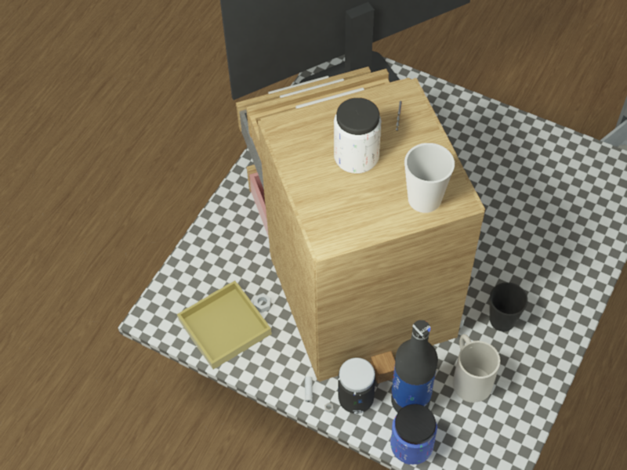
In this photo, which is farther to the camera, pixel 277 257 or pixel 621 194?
pixel 621 194

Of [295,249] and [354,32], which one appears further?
[354,32]

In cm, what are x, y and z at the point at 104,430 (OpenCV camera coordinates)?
(-57.7, 54.1, 294.6)

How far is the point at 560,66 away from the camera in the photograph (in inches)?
143.18

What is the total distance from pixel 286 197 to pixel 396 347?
0.45m

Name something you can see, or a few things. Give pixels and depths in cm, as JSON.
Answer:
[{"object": "cube", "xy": [383, 366], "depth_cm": 206.3}, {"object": "mug", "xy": [477, 365], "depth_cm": 209.2}]

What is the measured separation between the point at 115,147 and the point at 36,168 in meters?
0.26

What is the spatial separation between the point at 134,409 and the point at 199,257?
2.916 feet

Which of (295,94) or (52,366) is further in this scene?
(52,366)

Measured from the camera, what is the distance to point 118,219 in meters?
3.32

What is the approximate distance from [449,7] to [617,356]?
1207 millimetres

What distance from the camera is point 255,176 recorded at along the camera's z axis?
7.469 feet

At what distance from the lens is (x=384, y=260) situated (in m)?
1.78

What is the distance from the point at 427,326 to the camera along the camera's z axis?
71.55 inches

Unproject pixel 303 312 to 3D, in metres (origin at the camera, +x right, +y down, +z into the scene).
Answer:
(-0.018, 0.147, 2.003)

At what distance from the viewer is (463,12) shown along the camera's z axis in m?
3.78

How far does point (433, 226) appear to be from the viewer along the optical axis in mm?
1745

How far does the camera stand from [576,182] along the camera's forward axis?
2342mm
